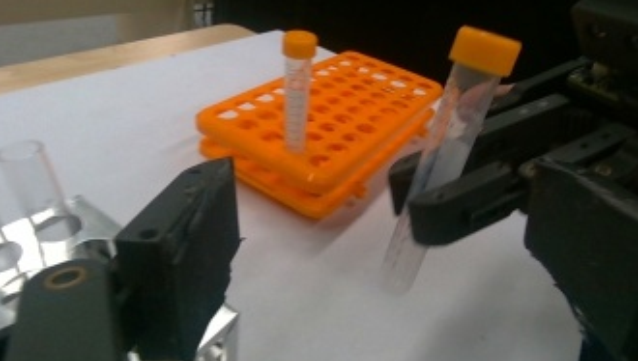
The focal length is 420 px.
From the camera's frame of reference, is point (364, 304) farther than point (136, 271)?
Yes

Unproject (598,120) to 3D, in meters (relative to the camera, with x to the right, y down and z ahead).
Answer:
(0.121, -0.026, 0.174)

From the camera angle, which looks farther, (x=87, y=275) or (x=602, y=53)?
(x=602, y=53)

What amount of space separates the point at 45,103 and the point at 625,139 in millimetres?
439

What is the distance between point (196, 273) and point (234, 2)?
4.916ft

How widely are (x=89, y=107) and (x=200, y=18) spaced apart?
1.610m

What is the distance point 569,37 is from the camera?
905 mm

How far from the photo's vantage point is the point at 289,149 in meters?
0.296

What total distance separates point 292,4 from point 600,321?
1472 mm

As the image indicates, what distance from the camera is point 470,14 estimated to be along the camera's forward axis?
1026 mm

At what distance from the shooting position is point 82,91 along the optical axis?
1.371ft

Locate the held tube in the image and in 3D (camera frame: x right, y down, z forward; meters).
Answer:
(443, 161), at (0.046, -0.007, 0.153)

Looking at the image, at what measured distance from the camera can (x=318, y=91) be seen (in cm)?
39.0

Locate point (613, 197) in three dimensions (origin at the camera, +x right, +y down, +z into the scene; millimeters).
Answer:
(53, 3, 73)

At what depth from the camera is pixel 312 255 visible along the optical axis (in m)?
0.290

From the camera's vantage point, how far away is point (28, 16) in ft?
4.795

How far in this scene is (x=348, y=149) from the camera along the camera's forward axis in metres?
0.313

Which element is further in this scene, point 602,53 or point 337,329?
point 337,329

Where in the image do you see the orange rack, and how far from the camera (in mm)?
(356, 120), 349 mm
